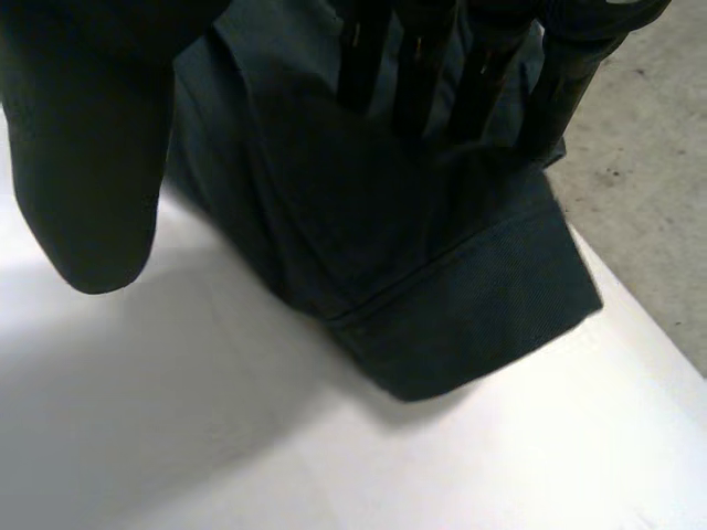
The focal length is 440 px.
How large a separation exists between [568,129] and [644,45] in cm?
11.6

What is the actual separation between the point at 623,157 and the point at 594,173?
3.6cm

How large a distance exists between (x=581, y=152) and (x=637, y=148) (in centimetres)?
6.1

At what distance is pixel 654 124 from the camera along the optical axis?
19.93 inches

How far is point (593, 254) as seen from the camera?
1.821ft

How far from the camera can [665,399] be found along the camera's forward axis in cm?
44.3

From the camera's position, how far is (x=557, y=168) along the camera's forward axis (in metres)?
0.577

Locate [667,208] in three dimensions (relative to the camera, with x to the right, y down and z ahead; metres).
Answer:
(0.378, -0.063, 0.512)

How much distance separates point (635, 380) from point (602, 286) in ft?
0.383

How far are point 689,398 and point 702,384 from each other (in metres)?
0.048

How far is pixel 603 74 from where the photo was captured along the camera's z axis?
0.529 m

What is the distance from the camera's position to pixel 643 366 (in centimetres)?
45.6

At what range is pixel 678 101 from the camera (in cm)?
48.9

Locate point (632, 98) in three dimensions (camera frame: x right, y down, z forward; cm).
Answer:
(33.8, -19.5, 51.6)

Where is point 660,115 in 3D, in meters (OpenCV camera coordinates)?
(0.362, -0.170, 0.502)

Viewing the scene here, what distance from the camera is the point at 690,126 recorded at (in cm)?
48.7

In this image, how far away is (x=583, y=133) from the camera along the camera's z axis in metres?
0.552

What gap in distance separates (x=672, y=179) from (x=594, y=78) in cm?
15.3
